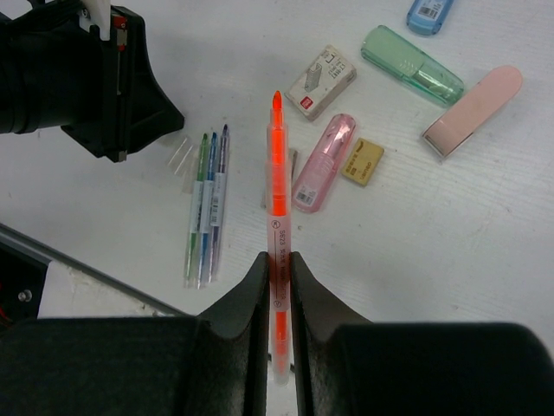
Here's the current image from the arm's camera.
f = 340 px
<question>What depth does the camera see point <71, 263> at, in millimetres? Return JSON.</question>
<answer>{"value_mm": 363}</answer>
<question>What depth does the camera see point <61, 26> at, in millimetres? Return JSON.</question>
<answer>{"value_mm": 206}</answer>
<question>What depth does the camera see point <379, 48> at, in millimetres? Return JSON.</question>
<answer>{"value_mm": 263}</answer>
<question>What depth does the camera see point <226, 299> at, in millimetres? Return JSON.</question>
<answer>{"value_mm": 94}</answer>
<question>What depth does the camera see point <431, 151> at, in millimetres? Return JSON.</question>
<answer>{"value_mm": 263}</answer>
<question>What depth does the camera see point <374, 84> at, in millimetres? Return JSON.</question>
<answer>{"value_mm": 275}</answer>
